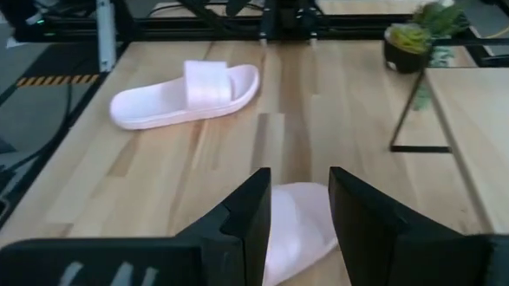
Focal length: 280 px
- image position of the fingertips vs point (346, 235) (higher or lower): Higher
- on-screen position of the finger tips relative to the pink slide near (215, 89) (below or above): Below
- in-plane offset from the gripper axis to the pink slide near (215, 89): Left: 11.1 centimetres; down: 4.1 centimetres
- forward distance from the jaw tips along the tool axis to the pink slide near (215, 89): 34.8 centimetres
